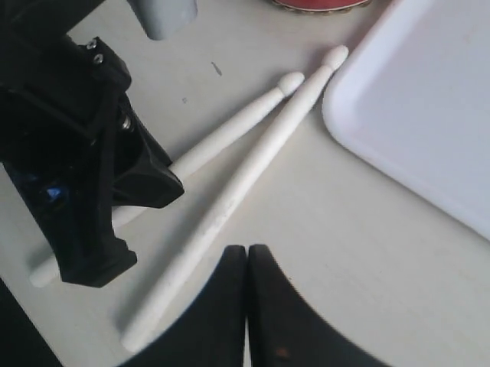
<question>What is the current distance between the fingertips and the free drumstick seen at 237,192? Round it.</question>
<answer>roughly 13 centimetres</answer>
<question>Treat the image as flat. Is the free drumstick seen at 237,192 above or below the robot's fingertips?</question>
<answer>above</answer>
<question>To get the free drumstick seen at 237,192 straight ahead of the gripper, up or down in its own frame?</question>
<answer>down</answer>
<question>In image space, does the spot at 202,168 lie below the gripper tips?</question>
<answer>no</answer>
